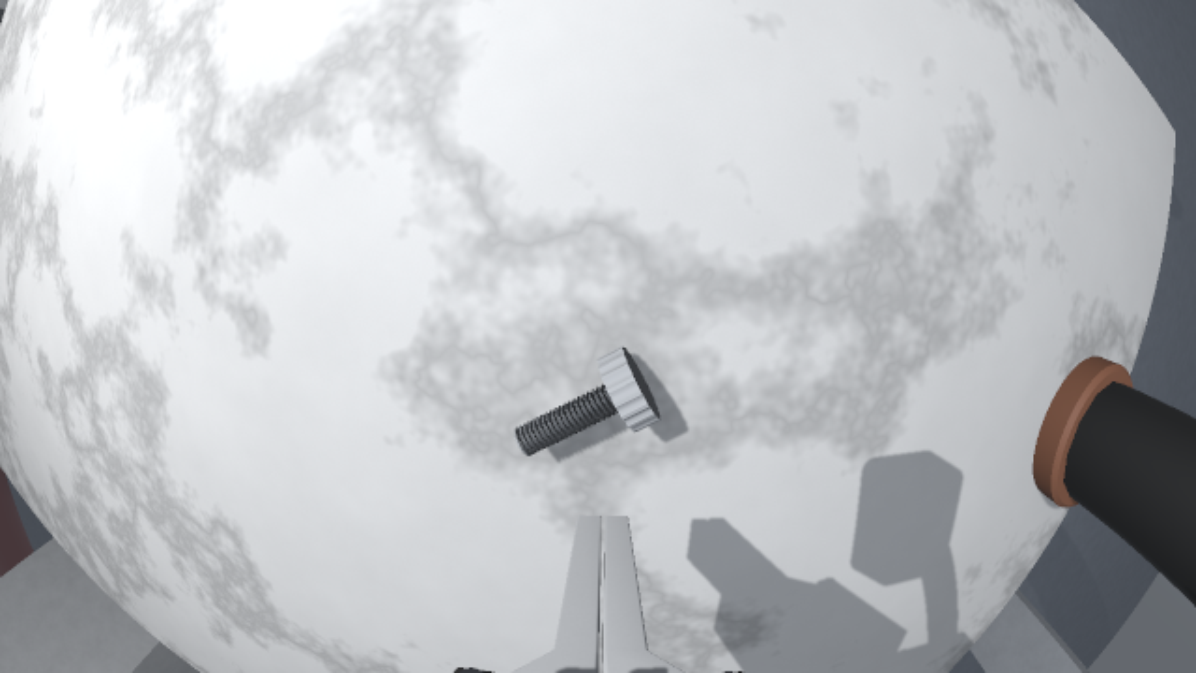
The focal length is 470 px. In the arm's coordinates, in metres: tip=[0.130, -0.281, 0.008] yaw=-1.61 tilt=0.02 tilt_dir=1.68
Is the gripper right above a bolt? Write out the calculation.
Bolt: at (595, 406)
Going straight down, the gripper lands at: (608, 435)
Offset right in the image ≈ -0.004 m
Offset up in the image ≈ 0.021 m
Image right, in the arm's axes = (cos(yaw), sin(yaw)) = (cos(-1.61), sin(-1.61)) = (-0.039, -0.999)
Image up, in the arm's axes = (-sin(yaw), cos(yaw)) = (0.999, -0.039)
Move = offset right * image right + offset up * image up = -0.004 * (-0.039, -0.999) + 0.021 * (0.999, -0.039) = (0.021, 0.003) m
New position = tip + move = (0.130, -0.281) + (0.021, 0.003) = (0.151, -0.278) m
Length of the move = sqrt(0.021^2 + 0.003^2) = 0.021 m
Lined up (within 0.02 m)? 0.021 >= 0.02, so no
